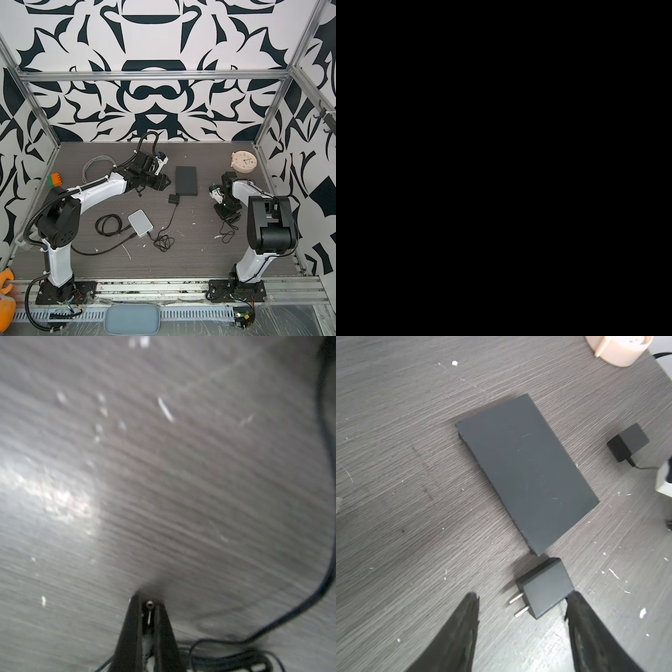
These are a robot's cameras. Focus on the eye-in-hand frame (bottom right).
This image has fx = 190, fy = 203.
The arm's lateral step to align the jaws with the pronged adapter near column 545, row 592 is 2.5cm to the right.
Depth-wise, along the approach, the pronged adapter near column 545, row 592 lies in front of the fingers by 6.3cm.
